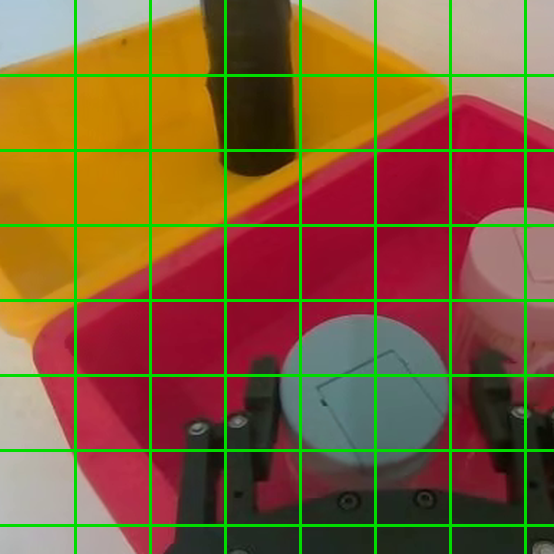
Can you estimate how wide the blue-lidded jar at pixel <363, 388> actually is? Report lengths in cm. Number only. 5.0
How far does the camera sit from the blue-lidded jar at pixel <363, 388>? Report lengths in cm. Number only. 16.3
